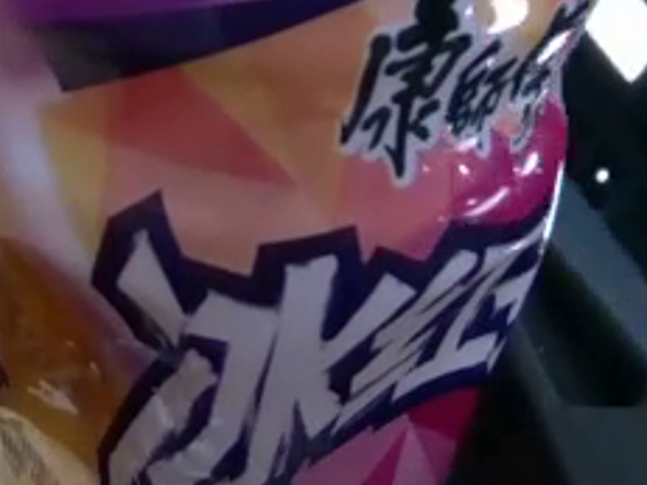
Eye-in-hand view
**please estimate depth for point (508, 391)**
approx. 8.9 cm

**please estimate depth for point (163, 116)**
approx. 6.3 cm

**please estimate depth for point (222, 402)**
approx. 7.6 cm

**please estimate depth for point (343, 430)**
approx. 8.1 cm

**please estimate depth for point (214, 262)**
approx. 6.9 cm

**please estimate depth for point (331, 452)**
approx. 8.2 cm

